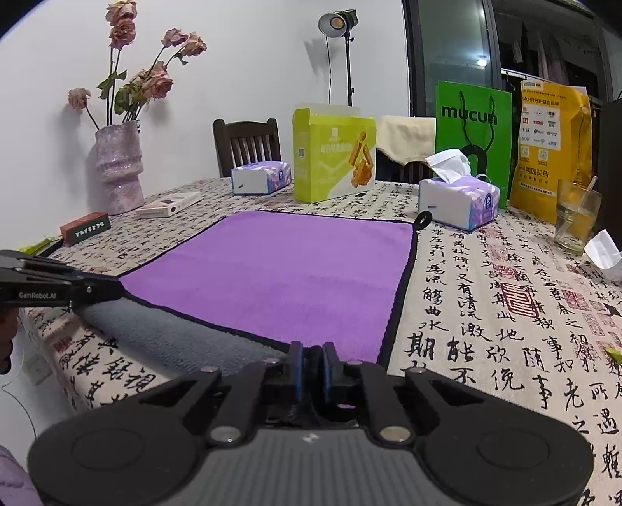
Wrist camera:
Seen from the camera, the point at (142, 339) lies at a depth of 7 inches.
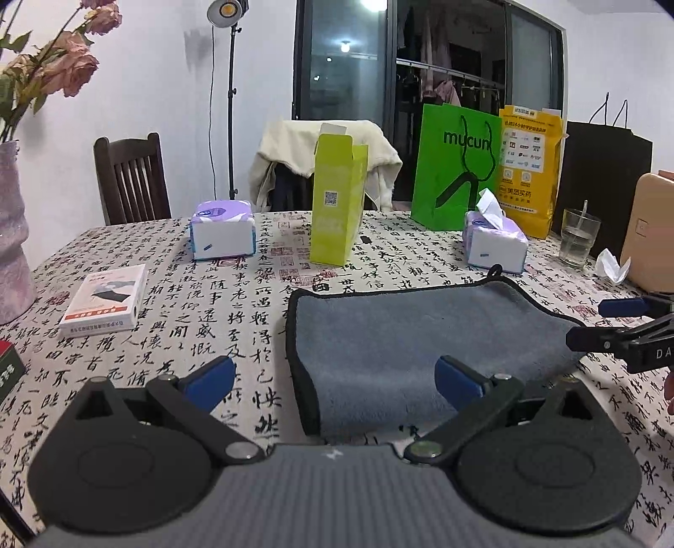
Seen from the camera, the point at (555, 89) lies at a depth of 74 inches.
